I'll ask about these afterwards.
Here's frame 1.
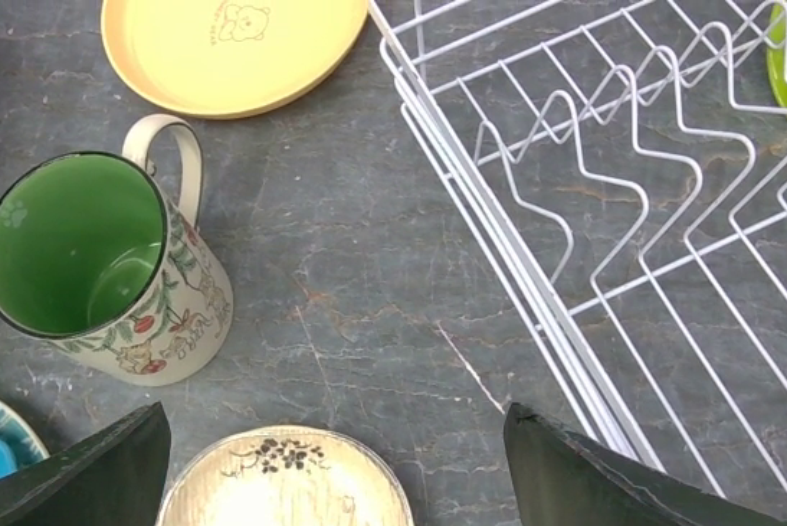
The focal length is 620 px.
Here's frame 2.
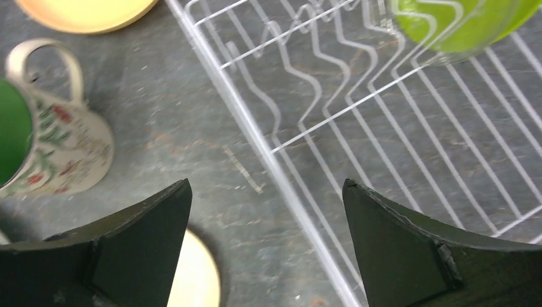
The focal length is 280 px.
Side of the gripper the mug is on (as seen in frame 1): left
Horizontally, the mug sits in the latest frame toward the left.
